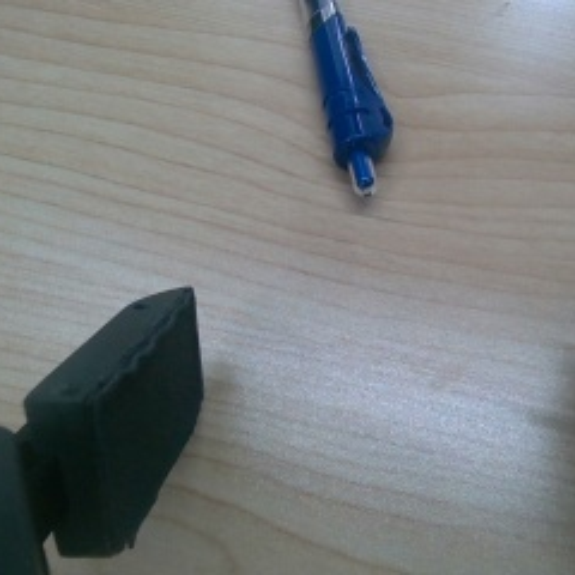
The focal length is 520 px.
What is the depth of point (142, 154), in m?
0.133
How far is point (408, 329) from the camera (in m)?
0.110
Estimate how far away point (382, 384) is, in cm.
10.5
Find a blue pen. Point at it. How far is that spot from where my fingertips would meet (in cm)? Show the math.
Where the fingertips would meet: pixel (399, 317), depth ≈ 11.2 cm
Blue pen: pixel (360, 123), depth ≈ 12.6 cm
Ahead = object depth − fingertip depth = 12.6 − 11.2 = 1.4 cm
Right of the fingertips ≈ -0.8 cm
Down from the fingertips ≈ -4.6 cm
Distance = √(ahead² + right² + down²) = √(1.4² + (-0.8)² + (-4.6)²) = 4.9 cm
